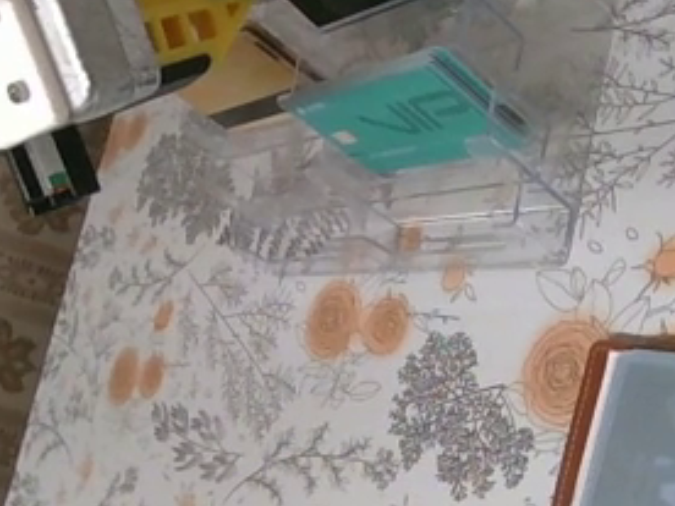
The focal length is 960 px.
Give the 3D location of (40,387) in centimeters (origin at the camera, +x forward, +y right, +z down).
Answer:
(73.0, -23.1, 10.5)

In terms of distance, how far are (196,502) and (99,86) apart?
321mm

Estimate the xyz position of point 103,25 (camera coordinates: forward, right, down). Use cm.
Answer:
(24.2, -5.8, -5.6)

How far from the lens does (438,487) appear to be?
374 millimetres

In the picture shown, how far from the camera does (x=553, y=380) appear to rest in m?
0.348

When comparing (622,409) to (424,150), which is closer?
(622,409)

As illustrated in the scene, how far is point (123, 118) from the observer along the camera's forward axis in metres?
0.758

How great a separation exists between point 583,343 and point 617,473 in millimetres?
56

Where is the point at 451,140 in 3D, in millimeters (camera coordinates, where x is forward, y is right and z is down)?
(377, 44, -43)

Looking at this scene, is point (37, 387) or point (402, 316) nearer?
point (402, 316)

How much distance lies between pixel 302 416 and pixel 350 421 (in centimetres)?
3.8

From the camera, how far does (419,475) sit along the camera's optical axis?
38.5 cm

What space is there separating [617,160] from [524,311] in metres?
0.066

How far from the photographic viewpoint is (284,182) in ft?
1.753

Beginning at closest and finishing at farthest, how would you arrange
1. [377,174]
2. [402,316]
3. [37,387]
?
[402,316] < [377,174] < [37,387]

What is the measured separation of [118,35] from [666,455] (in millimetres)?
201

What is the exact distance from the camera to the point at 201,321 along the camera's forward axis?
563mm

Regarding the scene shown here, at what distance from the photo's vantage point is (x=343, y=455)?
42.6 centimetres

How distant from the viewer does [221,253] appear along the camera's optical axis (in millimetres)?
569

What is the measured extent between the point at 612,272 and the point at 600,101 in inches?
2.82

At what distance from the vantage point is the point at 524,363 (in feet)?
1.184

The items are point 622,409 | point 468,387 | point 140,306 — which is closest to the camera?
point 622,409

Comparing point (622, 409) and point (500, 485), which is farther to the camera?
point (500, 485)
